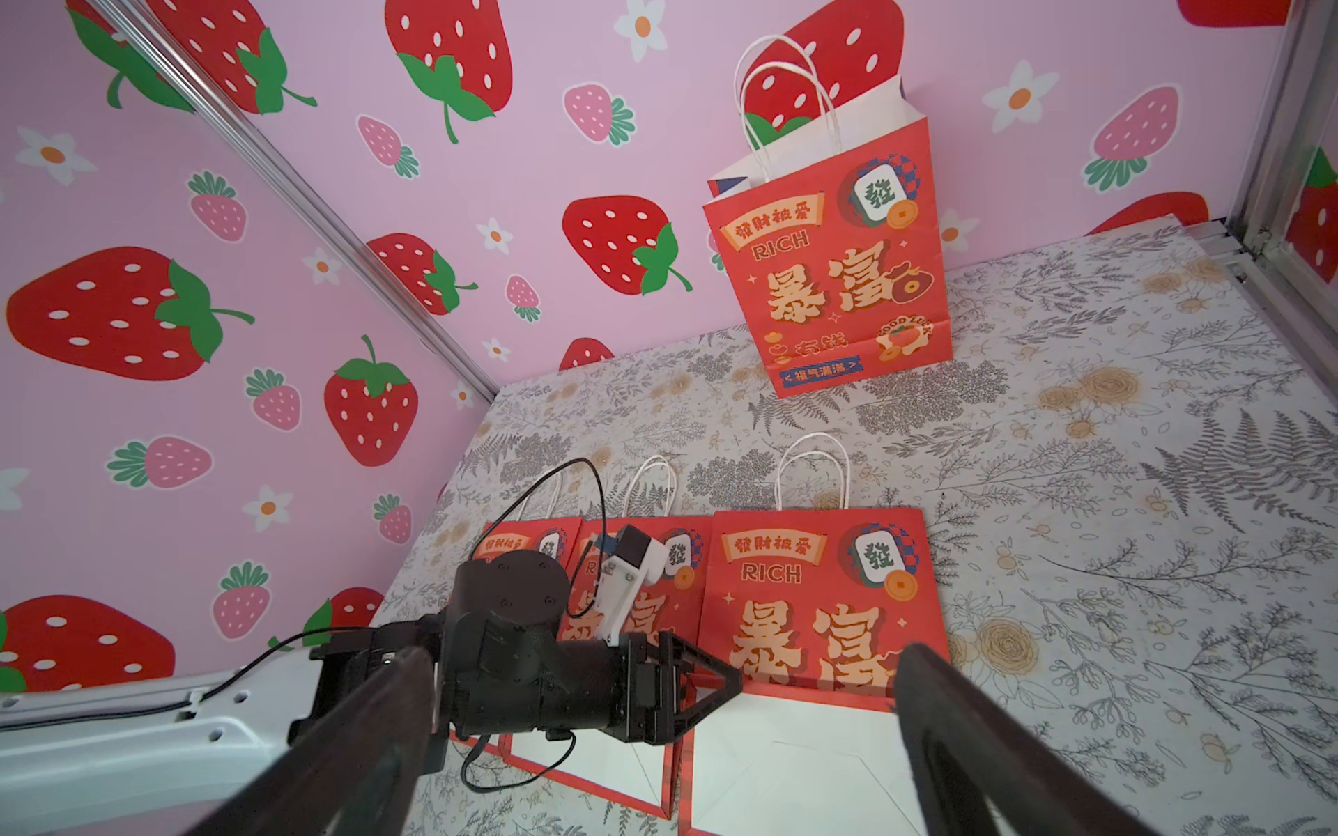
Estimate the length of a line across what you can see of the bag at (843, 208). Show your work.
Real size ≈ 21.5 cm
Edge pixels: (708, 224), (934, 198)
Apparent size = √((934 - 708)² + (224 - 198)²) = 227 px
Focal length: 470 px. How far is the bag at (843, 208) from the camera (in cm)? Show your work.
Depth = focal length × real size / apparent size = 470 × 21.5 / 227 = 44.5 cm
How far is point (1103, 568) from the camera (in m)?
0.370
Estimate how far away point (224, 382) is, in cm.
69.2
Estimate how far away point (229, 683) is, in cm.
26.1
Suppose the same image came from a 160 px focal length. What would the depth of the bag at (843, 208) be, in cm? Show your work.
Depth = focal length × real size / apparent size = 160 × 21.5 / 227 = 15.2 cm
